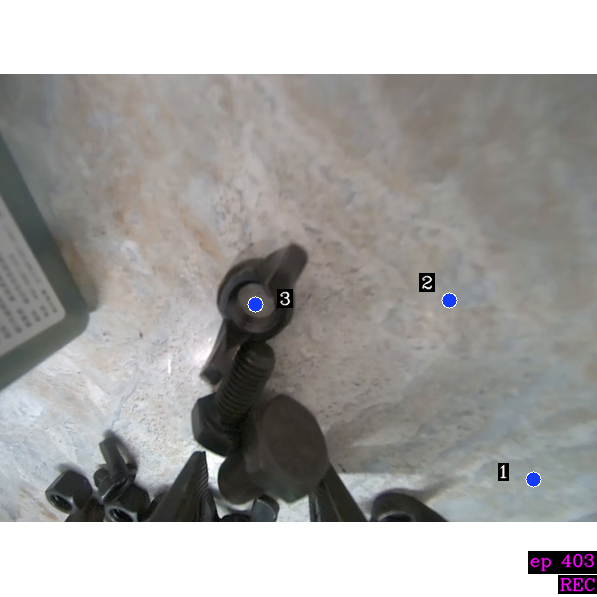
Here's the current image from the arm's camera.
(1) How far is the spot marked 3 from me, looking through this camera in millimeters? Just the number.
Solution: 72
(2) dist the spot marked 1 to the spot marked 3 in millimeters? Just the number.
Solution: 101
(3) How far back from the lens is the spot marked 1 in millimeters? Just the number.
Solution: 91
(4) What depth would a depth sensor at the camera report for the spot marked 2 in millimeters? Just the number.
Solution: 72
